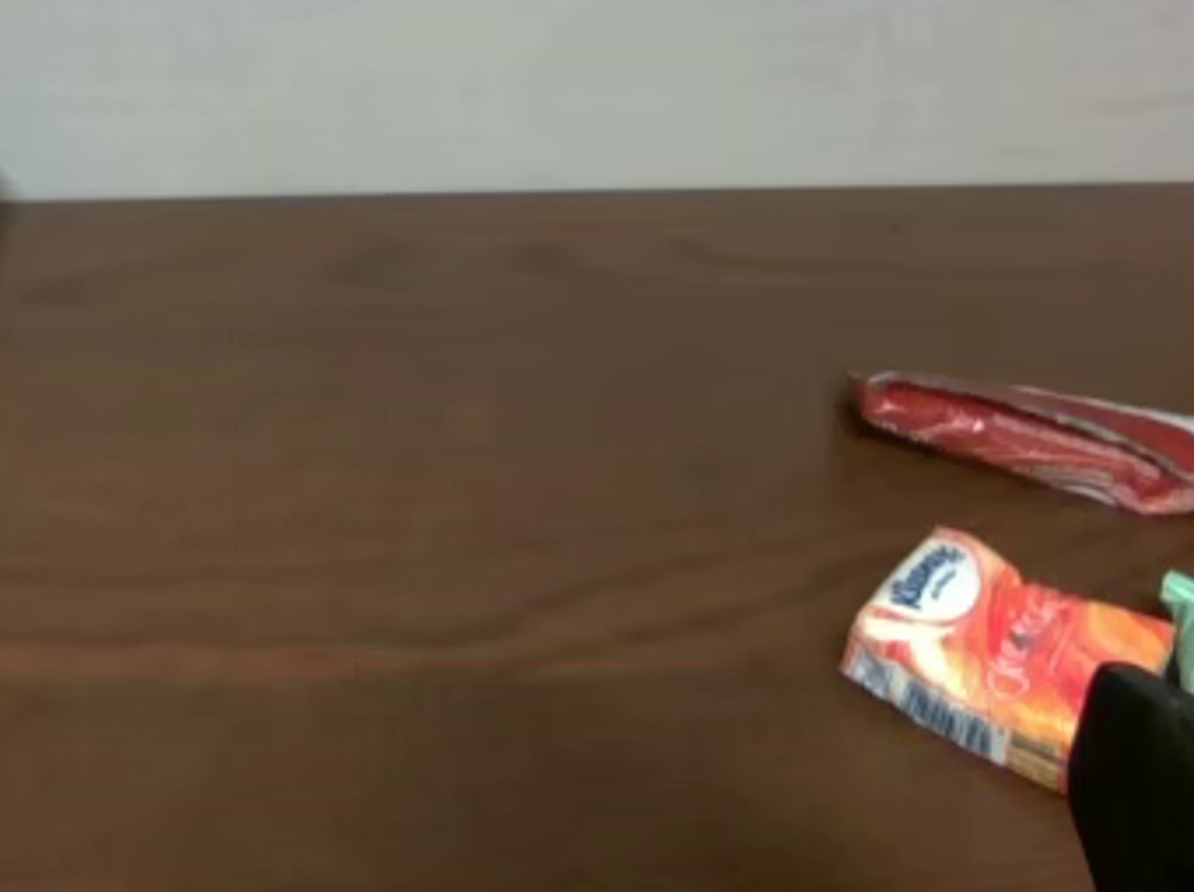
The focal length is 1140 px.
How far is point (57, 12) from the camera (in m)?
0.556
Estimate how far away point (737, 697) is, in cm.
32.1
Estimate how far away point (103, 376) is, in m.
0.458
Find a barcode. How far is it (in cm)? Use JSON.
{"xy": [936, 715], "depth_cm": 30.7}
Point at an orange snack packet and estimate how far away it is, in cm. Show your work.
Location: (975, 645)
Edge pixels: (963, 744), (1035, 585)
Apparent size = sqrt((1035 - 963)^2 + (744 - 585)^2) = 175 px
Real size: about 4.9 cm
Depth = focal length * real size / apparent size = 1140 * 4.9 / 175 = 31.9 cm
